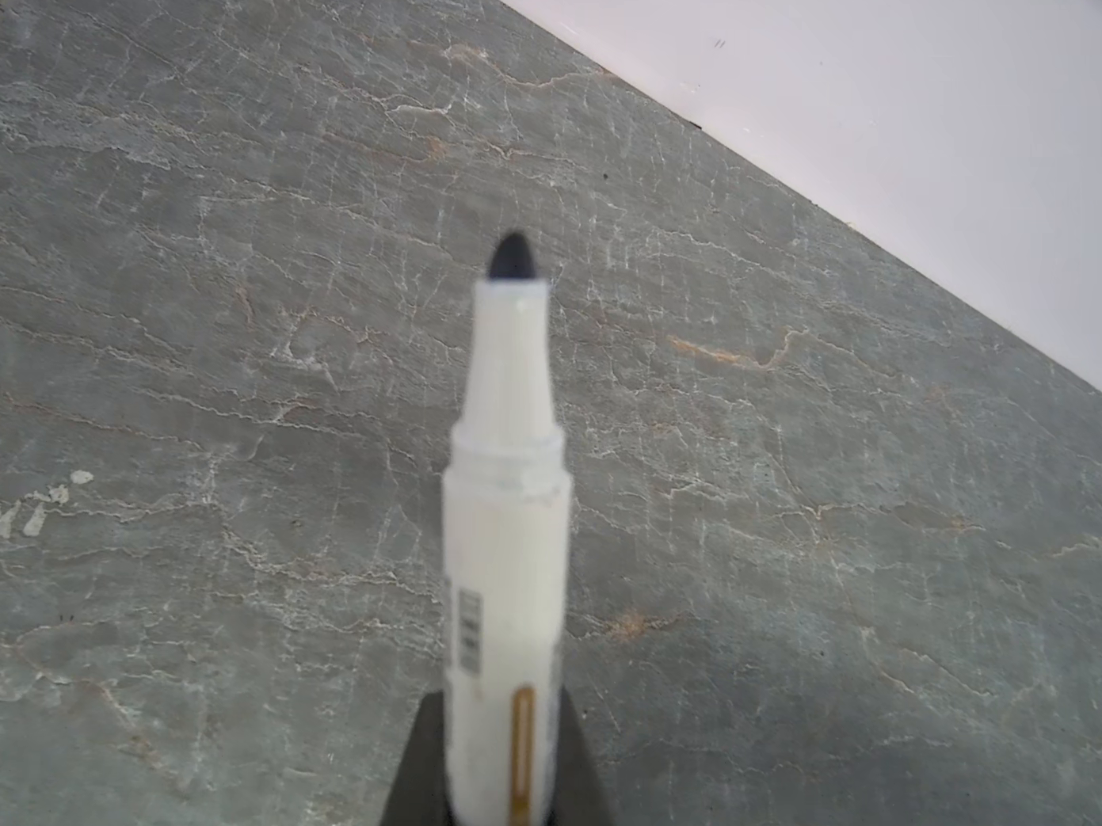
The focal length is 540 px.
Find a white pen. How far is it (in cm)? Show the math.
Location: (506, 714)
Edge pixels: (445, 568), (566, 568)
Apparent span = 566 - 445 = 121 px
Physical span: about 1.3 cm
Distance from the camera = focal length * physical span / apparent span = 540 * 1.3 / 121 = 5.8 cm
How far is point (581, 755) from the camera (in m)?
0.07
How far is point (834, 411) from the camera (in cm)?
36.6
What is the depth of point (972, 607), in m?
0.35
